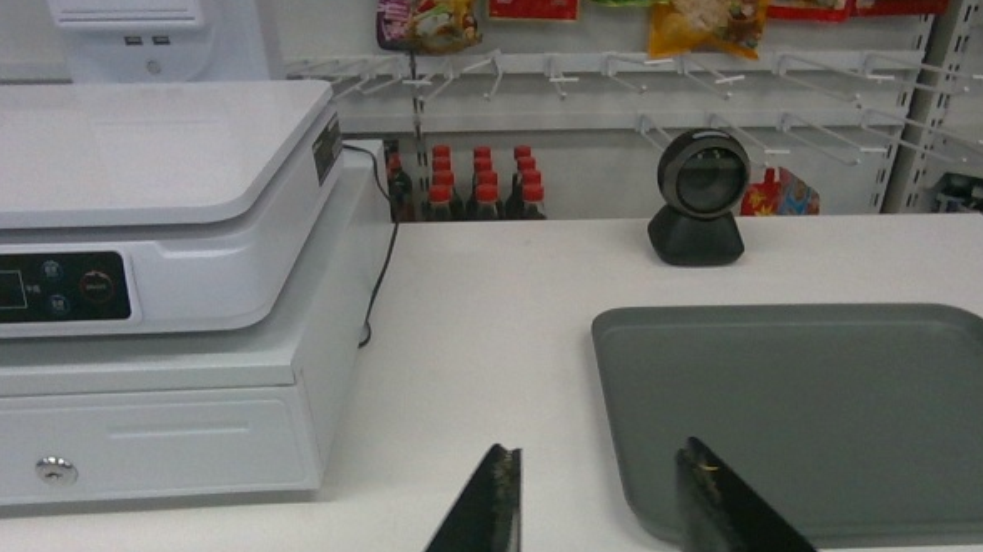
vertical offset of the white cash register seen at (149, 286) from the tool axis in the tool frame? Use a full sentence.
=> The TCP, moving up or down in the end effector's frame to center on the white cash register seen at (149, 286), needs to go 8.9 cm down.
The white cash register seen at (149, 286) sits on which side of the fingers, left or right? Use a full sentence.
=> Relative to my fingers, the white cash register seen at (149, 286) is on my left.
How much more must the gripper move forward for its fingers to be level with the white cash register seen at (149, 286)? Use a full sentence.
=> Depth-wise, along the approach, the white cash register seen at (149, 286) lies in front of the fingers by 22.2 cm.
